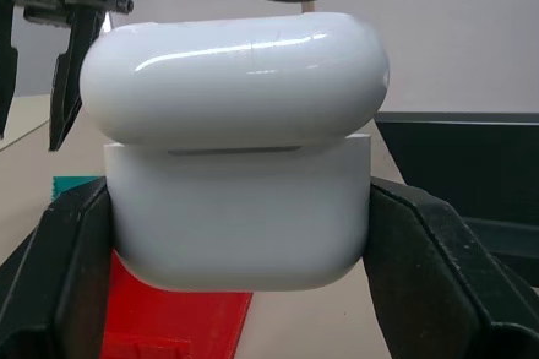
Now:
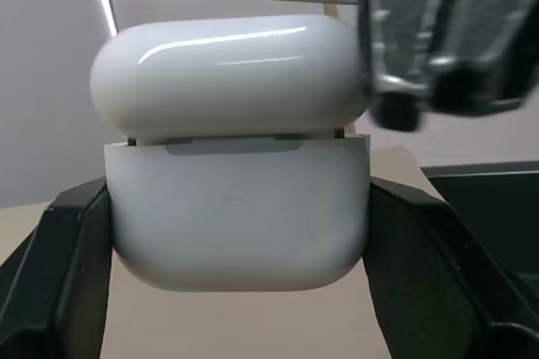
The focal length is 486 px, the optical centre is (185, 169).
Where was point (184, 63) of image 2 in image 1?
moved
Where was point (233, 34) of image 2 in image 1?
moved
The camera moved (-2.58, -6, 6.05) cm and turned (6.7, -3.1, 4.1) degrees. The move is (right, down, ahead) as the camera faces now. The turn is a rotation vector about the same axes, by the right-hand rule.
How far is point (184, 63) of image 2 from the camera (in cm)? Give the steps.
Same point in image 1: it moved, so can't triangulate
Depth: about 7.5 cm
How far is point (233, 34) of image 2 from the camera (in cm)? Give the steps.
Same point in image 1: it moved, so can't triangulate
Depth: about 7.6 cm
